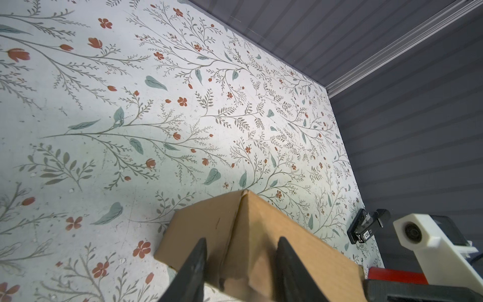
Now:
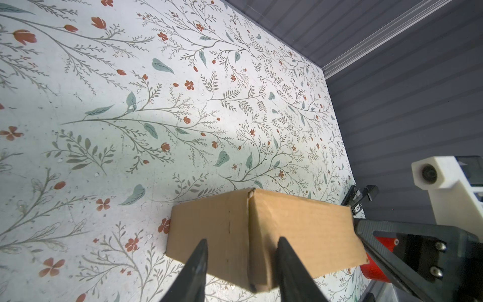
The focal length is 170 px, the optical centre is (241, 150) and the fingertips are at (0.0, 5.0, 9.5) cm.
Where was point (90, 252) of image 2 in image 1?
[51, 278]
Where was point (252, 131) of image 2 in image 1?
[247, 148]
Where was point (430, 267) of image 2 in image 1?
out of view
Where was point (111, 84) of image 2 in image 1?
[99, 99]
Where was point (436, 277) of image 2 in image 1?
out of view
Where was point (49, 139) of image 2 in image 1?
[26, 152]
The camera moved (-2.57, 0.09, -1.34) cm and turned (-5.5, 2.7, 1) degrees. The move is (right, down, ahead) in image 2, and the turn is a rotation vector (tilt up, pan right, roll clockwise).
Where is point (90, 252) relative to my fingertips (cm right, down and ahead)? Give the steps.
Match in image 1: (51, 278)
Lens distortion: small
Without the rotation = (51, 278) rotated by (5.5, -2.7, -1) degrees = (48, 263)
Parallax in x = 48 - 90 = -42 px
Pixels from centre = 48 - 241 = -193 px
Depth = (focal length * move right - pixels from centre * move ahead) / parallax = (170 * (-2.57) - (-193) * (-1.34)) / (-42) = (-436.9 - 258.62) / (-42) = -695.52 / (-42) = 16.6 cm
Right of the camera ~ -14.8 cm
Down from the camera ~ 9.3 cm
Offset = (right, down, depth) - fingertips = (-14.8, 9.3, 16.6) - (0.0, 5.0, 9.5) = (-14.8, 4.3, 7.1) cm
Between the fingers? no
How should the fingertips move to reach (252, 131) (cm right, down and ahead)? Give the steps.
Match in image 1: (247, 148)
Lens distortion: small
Without the rotation = (247, 148) rotated by (5.5, -2.7, -1) degrees = (239, 132)
Parallax in x = 239 - 252 = -13 px
Pixels from centre = 239 - 241 = -2 px
Depth = (focal length * move right - pixels from centre * move ahead) / parallax = (170 * (-2.57) - (-2) * (-1.34)) / (-13) = (-436.9 - 2.68) / (-13) = -439.58 / (-13) = 33.8 cm
Right of the camera ~ 2.3 cm
Down from the camera ~ -3.6 cm
Offset = (right, down, depth) - fingertips = (2.3, -3.6, 33.8) - (0.0, 5.0, 9.5) = (2.3, -8.6, 24.3) cm
Between the fingers? no
